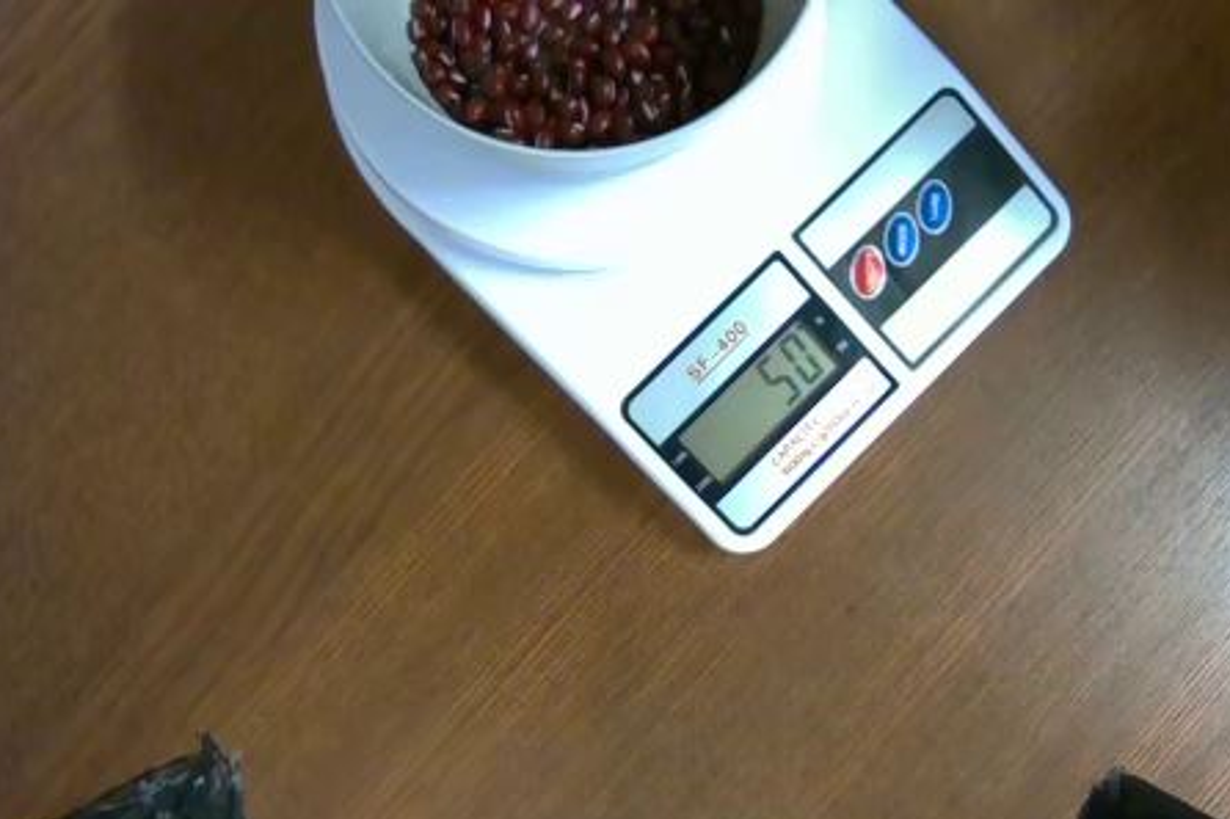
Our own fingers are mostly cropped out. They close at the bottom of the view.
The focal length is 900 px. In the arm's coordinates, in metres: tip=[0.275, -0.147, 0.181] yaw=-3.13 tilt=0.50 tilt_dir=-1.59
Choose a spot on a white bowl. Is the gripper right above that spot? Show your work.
White bowl: at (597, 161)
Going straight down, the gripper lands at: (662, 627)
Offset right in the image ≈ -0.017 m
Offset up in the image ≈ 0.117 m
Image right, in the arm's axes = (cos(yaw), sin(yaw)) = (cos(-3.13), sin(-3.13)) = (-1.000, -0.012)
Image up, in the arm's axes = (-sin(yaw), cos(yaw)) = (0.012, -1.000)
Move = offset right · image right + offset up · image up = -0.017 · (-1.000, -0.012) + 0.117 · (0.012, -1.000) = (0.018, -0.117) m
Target = tip + move = (0.275, -0.147) + (0.018, -0.117) = (0.293, -0.264) m
Length of the move = √(0.018² + (-0.117)²) = 0.118 m
Lined up (within 0.02 m)? 0.118 ≥ 0.02, so no
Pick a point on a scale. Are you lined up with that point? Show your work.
Scale: at (743, 290)
Going straight down, the gripper lands at: (662, 627)
Offset right in the image ≈ 0.023 m
Offset up in the image ≈ 0.103 m
Image right, in the arm's axes = (cos(yaw), sin(yaw)) = (cos(-3.13), sin(-3.13)) = (-1.000, -0.012)
Image up, in the arm's axes = (-sin(yaw), cos(yaw)) = (0.012, -1.000)
Move = offset right · image right + offset up · image up = 0.023 · (-1.000, -0.012) + 0.103 · (0.012, -1.000) = (-0.022, -0.103) m
Target = tip + move = (0.275, -0.147) + (-0.022, -0.103) = (0.253, -0.250) m
Length of the move = √((-0.022)² + (-0.103)²) = 0.105 m
Lined up (within 0.02 m)? 0.105 ≥ 0.02, so no
